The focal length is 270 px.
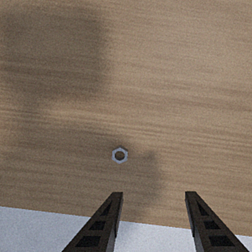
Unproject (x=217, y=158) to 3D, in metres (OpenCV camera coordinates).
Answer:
(0.080, 0.028, 0.235)

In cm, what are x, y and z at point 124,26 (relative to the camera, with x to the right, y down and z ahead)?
(-0.1, -7.7, 21.0)

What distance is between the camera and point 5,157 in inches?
9.72

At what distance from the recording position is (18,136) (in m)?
0.241

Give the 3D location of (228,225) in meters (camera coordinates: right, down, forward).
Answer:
(0.096, 0.092, 0.253)

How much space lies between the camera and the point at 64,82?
22.5 cm

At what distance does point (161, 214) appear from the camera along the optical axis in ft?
0.833

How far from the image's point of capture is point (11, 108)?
9.21 inches

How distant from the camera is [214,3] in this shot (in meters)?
0.200

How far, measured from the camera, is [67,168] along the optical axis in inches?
9.70

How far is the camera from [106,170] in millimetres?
245

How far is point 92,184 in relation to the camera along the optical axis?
0.249 meters
